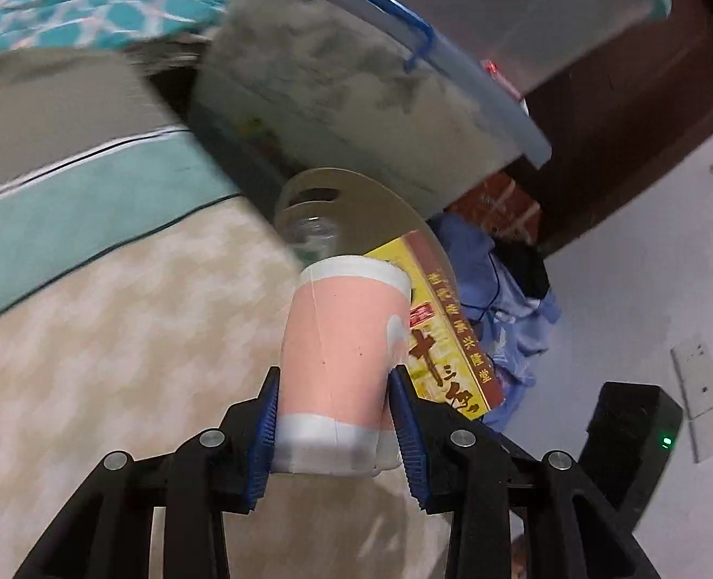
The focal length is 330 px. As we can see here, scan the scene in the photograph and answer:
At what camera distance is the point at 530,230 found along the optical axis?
101.2 centimetres

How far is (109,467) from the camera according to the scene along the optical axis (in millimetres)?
57

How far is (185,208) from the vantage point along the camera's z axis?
0.187 meters

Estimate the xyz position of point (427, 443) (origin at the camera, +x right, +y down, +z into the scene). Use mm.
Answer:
(19, 40, 78)

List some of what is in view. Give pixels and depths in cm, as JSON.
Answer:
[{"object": "beige zigzag-patterned bedspread", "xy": [77, 367], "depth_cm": 10.7}, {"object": "pink-and-white paper cup", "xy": [345, 346], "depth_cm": 11.3}]

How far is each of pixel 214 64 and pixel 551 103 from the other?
3.500ft

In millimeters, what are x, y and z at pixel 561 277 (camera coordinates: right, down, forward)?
(664, -43, 930)

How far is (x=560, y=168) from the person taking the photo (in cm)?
92.8

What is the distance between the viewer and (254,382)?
0.160 m

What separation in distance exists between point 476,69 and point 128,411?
0.362m

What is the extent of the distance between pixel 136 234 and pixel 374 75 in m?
0.279

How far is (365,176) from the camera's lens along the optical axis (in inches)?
14.09

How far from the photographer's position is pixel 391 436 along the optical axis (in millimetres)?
113

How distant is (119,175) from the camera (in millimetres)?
167

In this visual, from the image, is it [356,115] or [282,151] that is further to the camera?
[282,151]

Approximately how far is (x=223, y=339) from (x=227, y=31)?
404 mm

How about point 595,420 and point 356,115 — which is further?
point 356,115

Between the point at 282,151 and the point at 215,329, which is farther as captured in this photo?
the point at 282,151
